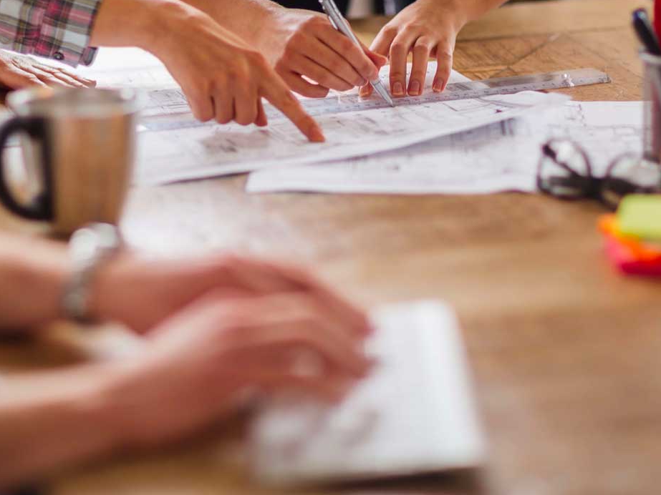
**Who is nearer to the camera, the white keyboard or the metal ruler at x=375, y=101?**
The white keyboard

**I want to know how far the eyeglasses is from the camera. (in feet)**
3.9 feet

